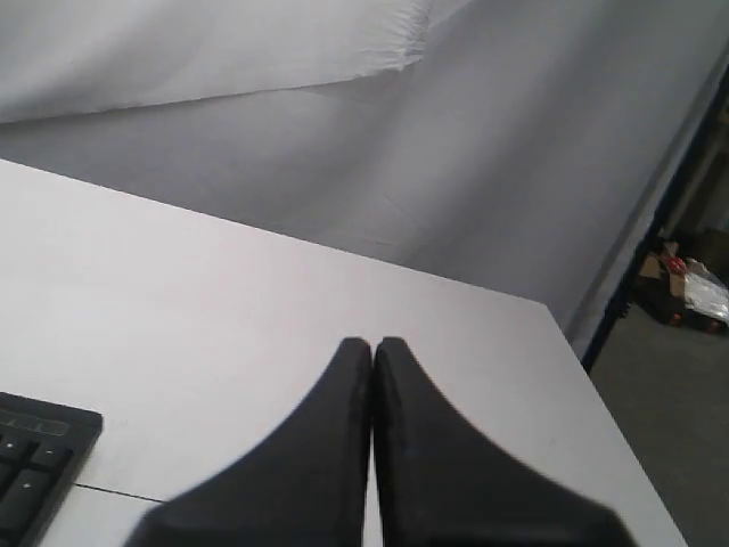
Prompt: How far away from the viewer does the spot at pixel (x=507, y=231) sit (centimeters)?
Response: 101.1 centimeters

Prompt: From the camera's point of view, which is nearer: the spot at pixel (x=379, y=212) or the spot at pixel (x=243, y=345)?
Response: the spot at pixel (x=243, y=345)

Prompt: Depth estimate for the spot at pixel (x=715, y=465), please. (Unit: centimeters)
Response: 193.8 centimeters

